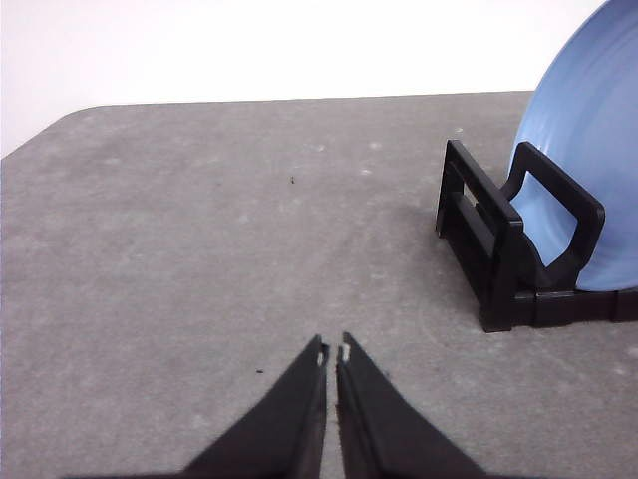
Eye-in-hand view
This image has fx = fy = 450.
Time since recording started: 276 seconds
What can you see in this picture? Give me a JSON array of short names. ["blue plate", "black dish rack", "grey tabletop", "white wall", "black gripper fingers"]
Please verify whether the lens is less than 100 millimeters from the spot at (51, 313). nope
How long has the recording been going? The recording has been going for 276 seconds.
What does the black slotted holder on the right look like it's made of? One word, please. Plastic
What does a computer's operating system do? It manages the computer's hardware and lets other programs run on it.
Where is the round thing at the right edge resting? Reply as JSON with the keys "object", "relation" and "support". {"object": "blue plate", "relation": "in", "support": "black rack"}
